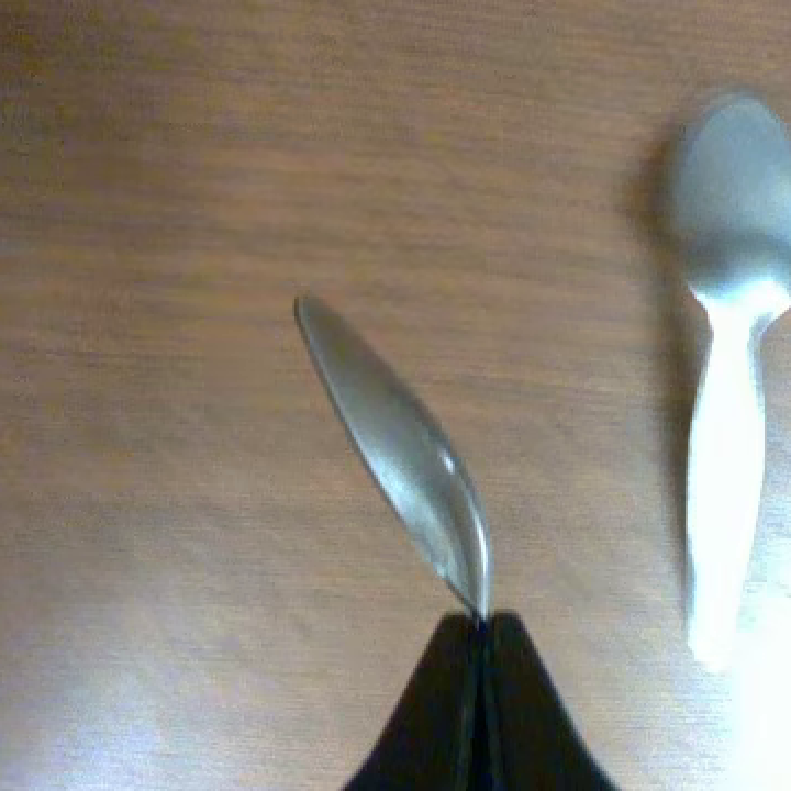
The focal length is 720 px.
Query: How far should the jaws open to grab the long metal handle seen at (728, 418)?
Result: 0.7in.
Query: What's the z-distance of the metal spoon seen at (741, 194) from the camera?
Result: 5.5in.
